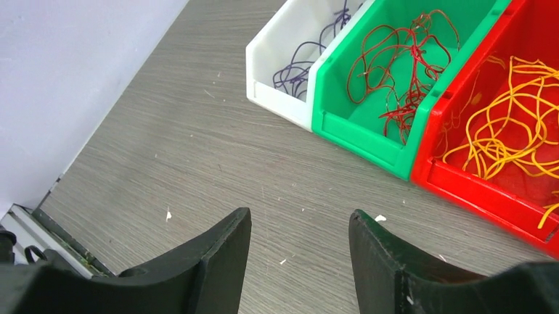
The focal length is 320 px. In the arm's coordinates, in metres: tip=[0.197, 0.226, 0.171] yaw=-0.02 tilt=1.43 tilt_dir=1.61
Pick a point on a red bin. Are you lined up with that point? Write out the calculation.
Red bin: pixel (558, 32)
Where the gripper would land if it went straight down: (376, 283)
Gap right in the image: about 0.188 m
Gap up in the image: about 0.173 m
Image right, in the arm's axes = (cos(yaw), sin(yaw)) = (cos(-0.02), sin(-0.02)) = (1.000, -0.020)
Image up, in the arm's axes = (-sin(yaw), cos(yaw)) = (0.020, 1.000)
Move = gap right * image right + gap up * image up = 0.188 * (1.000, -0.020) + 0.173 * (0.020, 1.000) = (0.191, 0.169) m
Goal = tip + move = (0.197, 0.226) + (0.191, 0.169) = (0.388, 0.395) m
Distance to move = sqrt(0.191^2 + 0.169^2) = 0.255 m
Lined up (within 0.02 m)? 0.255 >= 0.02, so no
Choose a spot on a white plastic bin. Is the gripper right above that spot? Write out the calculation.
White plastic bin: pixel (295, 25)
Where the gripper would land if it went straight down: (376, 283)
Gap right in the image: about -0.048 m
Gap up in the image: about 0.312 m
Image right, in the arm's axes = (cos(yaw), sin(yaw)) = (cos(-0.02), sin(-0.02)) = (1.000, -0.020)
Image up, in the arm's axes = (-sin(yaw), cos(yaw)) = (0.020, 1.000)
Move = gap right * image right + gap up * image up = -0.048 * (1.000, -0.020) + 0.312 * (0.020, 1.000) = (-0.042, 0.313) m
Goal = tip + move = (0.197, 0.226) + (-0.042, 0.313) = (0.155, 0.539) m
Distance to move = sqrt((-0.042)^2 + 0.313^2) = 0.316 m
Lined up (within 0.02 m)? 0.316 >= 0.02, so no
